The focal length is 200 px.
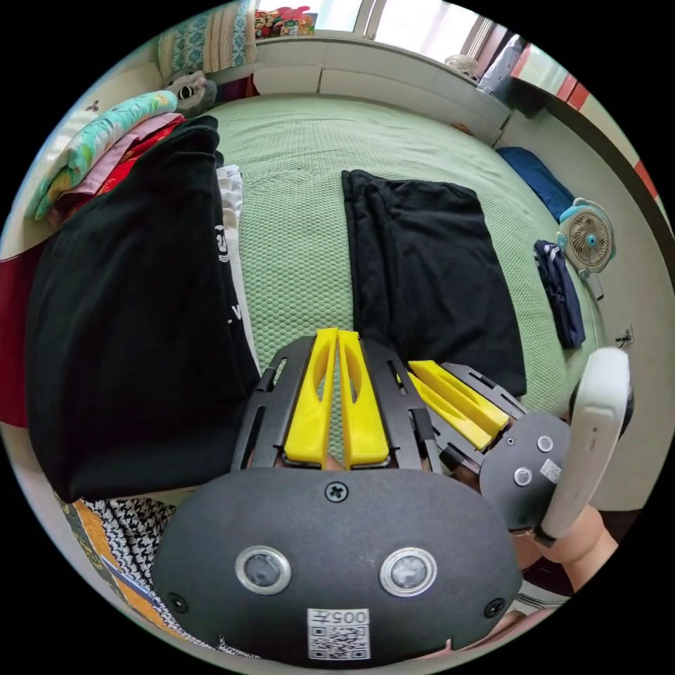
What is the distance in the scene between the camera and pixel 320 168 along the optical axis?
282 millimetres

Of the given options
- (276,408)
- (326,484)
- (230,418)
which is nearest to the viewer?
(326,484)

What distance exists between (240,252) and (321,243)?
0.107 metres

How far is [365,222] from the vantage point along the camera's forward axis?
0.798 feet

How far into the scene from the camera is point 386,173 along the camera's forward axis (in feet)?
0.995

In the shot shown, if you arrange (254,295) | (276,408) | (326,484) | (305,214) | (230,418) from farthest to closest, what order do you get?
(305,214) > (254,295) > (230,418) > (276,408) > (326,484)

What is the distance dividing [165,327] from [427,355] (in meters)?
0.258

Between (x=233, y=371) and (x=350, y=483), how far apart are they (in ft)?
0.403

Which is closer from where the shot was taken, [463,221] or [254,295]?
[254,295]

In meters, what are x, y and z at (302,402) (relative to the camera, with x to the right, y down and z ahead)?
(-0.016, 0.025, 0.079)

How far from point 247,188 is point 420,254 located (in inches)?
11.99

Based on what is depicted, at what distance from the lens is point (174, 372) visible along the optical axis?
0.109 metres

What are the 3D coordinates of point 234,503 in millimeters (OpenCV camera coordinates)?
(-30, 46, 40)

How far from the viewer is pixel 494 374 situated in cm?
22.7

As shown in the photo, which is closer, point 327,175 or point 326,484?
point 326,484

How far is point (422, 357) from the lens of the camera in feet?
0.739

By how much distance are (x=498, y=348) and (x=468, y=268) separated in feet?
0.430

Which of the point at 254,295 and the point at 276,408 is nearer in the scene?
the point at 276,408

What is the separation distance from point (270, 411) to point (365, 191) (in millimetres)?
316

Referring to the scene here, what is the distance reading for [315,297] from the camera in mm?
223

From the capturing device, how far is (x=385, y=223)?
238 mm

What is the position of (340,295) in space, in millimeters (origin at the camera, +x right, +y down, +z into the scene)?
(0, -54, 230)

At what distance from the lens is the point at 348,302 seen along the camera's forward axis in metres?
0.231
